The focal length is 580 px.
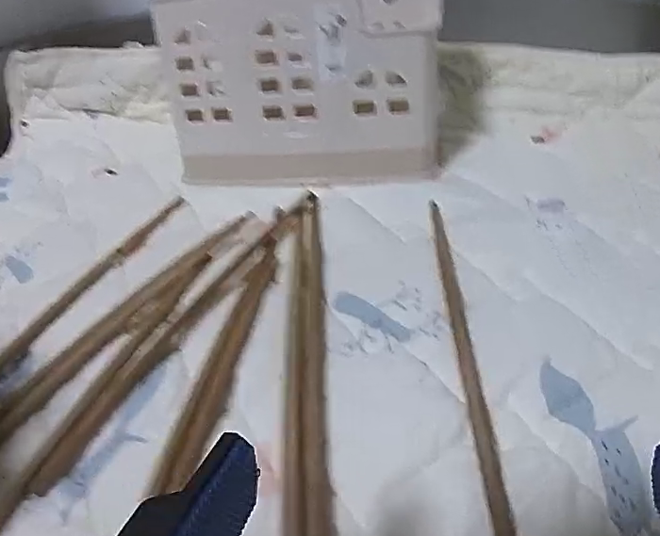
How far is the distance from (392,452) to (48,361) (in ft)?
0.632

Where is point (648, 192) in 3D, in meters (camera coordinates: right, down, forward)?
(0.212, -0.053, 0.347)

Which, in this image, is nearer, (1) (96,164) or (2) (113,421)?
(2) (113,421)

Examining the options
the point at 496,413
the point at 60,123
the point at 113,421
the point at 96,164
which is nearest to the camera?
the point at 496,413

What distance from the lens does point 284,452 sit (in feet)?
0.710

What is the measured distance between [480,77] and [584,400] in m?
0.311

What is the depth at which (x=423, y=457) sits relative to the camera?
0.208 metres

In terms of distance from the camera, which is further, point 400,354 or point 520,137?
point 520,137

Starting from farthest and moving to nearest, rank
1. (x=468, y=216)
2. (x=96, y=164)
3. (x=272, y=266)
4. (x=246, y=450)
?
(x=96, y=164) → (x=468, y=216) → (x=272, y=266) → (x=246, y=450)

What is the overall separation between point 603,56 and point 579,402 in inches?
12.95

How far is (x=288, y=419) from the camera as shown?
228 mm

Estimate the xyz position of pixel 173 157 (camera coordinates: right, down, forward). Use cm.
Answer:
(-13.5, -9.2, 47.5)

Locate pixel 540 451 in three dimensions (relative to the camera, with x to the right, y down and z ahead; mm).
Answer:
(77, 70, 200)

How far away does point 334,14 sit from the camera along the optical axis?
1.091 feet

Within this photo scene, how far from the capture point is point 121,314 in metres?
0.302

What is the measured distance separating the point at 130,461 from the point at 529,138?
0.364 metres

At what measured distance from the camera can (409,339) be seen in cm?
26.4

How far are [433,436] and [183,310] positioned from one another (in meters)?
0.153

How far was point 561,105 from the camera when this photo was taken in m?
0.431

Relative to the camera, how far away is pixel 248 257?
0.329 m

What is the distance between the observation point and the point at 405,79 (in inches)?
13.98

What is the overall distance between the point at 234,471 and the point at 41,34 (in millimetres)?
604

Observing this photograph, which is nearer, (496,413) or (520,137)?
(496,413)
